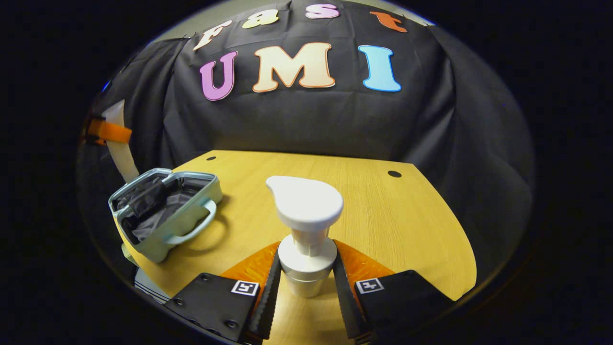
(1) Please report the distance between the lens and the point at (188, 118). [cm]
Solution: 71.2
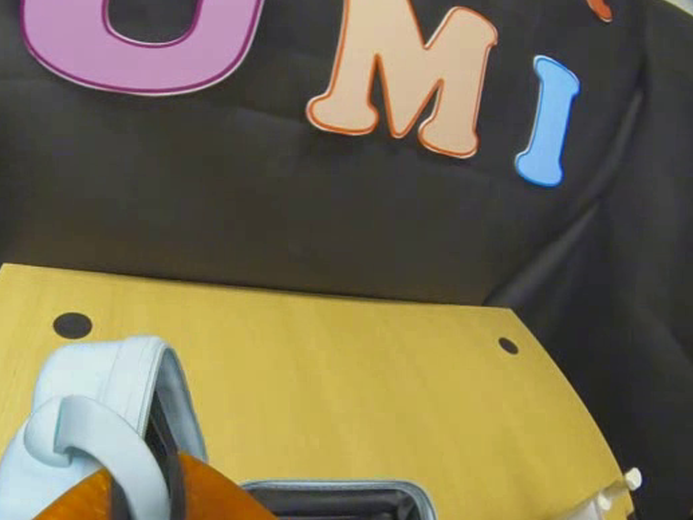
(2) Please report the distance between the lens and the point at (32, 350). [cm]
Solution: 40.3
